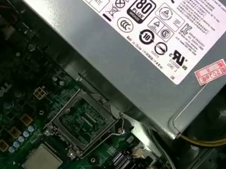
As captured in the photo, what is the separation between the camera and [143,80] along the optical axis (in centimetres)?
10.3

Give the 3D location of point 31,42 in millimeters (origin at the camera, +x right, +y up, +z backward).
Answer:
(-89, 45, -235)

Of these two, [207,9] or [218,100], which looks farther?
[218,100]

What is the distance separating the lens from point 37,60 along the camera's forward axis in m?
0.234

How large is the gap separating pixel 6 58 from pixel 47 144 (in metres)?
0.102

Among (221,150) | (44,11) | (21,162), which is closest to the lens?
(44,11)

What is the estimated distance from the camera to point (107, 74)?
101 mm

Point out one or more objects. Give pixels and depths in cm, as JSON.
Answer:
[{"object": "white label", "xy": [145, 10], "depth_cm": 10.4}]

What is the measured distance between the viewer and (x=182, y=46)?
4.17 inches

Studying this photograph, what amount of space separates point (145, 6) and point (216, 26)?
0.034 metres

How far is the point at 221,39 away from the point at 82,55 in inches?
2.52

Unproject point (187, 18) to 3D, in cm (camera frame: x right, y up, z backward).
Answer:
(3.4, 3.0, -10.7)

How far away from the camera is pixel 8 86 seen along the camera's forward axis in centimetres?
22.9

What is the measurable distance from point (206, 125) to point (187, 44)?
0.187 meters

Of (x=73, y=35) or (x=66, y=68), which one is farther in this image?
(x=66, y=68)

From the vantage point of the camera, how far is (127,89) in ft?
0.335

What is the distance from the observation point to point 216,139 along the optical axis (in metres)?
0.267

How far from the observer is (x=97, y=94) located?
0.244m
